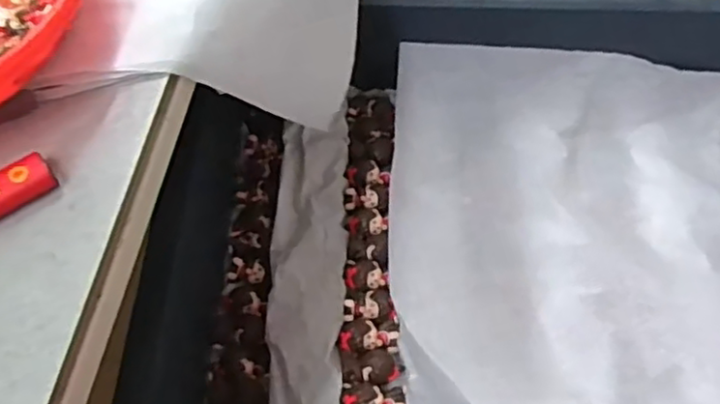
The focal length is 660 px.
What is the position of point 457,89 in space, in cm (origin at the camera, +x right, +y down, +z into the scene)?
(8.2, -9.4, 56.1)

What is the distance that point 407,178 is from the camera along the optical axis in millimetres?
524

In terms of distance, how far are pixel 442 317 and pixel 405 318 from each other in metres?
0.026

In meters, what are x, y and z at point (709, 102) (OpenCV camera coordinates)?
(0.298, -0.084, 0.565)

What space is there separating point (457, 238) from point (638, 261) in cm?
13.1

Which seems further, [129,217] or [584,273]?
[584,273]

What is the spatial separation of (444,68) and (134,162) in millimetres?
335

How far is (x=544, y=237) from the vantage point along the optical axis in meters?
0.495

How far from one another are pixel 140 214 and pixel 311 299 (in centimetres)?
19.6

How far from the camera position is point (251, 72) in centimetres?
35.7

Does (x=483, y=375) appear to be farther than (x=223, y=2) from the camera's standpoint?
Yes

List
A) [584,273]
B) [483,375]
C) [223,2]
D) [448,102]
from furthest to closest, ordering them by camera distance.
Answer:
1. [448,102]
2. [584,273]
3. [483,375]
4. [223,2]

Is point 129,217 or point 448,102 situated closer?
point 129,217

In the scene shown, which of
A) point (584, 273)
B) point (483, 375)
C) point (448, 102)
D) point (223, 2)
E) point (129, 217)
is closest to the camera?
point (129, 217)

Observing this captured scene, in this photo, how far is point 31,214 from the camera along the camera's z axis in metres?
0.276

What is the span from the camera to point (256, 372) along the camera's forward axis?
1.507 ft

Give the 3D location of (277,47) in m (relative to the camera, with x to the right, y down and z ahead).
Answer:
(-0.046, -0.086, 0.377)

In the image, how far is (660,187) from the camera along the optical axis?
52.3 centimetres

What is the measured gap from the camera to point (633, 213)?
507 millimetres

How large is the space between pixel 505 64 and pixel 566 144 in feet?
0.285

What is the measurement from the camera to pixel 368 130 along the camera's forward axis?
569mm

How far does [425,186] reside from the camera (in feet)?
1.711

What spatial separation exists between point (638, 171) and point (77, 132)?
42.0 cm
